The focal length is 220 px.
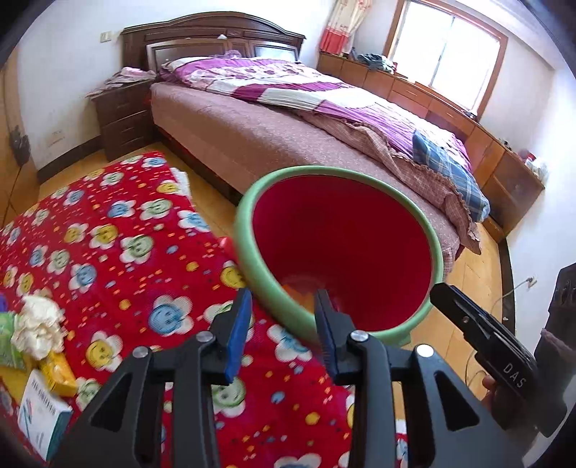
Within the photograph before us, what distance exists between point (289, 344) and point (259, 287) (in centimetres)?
5.1

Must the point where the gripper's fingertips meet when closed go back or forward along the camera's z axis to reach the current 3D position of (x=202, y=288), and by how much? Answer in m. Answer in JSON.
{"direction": "forward", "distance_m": 0.042}

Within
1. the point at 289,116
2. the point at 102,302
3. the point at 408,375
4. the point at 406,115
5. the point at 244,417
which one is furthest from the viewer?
the point at 406,115

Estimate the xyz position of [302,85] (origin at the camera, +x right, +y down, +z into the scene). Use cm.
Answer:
(11.0, -96.9, 116.8)

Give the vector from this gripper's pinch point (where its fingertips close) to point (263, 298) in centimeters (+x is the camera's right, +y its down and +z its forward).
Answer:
(-1.7, 1.4, 4.2)

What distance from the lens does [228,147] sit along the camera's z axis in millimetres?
809

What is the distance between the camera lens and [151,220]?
212mm

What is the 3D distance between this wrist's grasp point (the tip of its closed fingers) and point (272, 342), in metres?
0.052

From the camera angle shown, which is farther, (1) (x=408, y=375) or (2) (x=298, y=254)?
(2) (x=298, y=254)

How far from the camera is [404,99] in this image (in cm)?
205.1

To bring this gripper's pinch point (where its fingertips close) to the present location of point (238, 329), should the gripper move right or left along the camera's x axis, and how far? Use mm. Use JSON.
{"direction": "left", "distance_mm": 19}

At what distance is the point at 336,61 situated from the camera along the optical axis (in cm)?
228.9

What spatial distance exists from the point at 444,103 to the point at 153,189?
2.952 metres

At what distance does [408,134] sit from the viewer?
852 mm

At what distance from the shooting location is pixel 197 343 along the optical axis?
0.233ft

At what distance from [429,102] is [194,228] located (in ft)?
9.615

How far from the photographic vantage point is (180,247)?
196mm

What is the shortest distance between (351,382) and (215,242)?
7.21 inches

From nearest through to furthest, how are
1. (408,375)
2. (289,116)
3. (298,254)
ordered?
(408,375) → (298,254) → (289,116)

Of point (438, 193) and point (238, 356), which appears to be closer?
point (238, 356)

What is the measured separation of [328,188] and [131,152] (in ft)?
5.276

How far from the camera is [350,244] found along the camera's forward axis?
0.373 metres

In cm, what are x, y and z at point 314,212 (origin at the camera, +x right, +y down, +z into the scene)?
(4.5, -4.0, 34.3)

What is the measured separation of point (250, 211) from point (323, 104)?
2.424 feet

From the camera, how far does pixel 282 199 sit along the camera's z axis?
295mm

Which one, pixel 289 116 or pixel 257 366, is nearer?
pixel 257 366

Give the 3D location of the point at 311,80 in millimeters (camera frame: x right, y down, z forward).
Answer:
(202, -1213, 1384)
